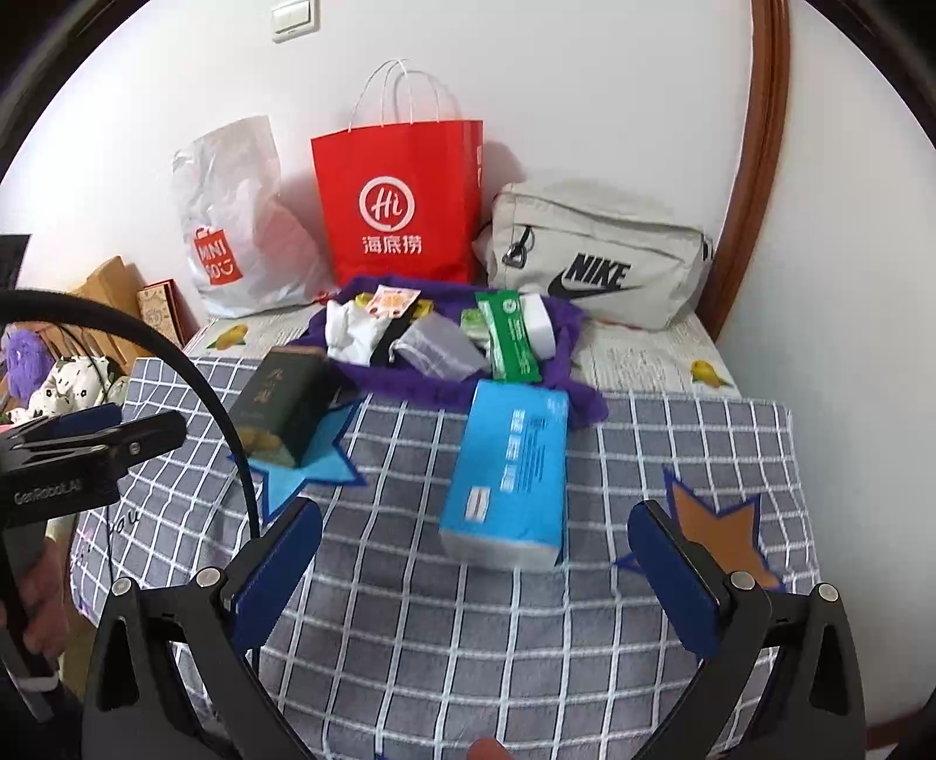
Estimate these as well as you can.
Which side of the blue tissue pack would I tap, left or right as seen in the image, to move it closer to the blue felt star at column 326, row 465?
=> right
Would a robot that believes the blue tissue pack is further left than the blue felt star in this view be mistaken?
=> yes
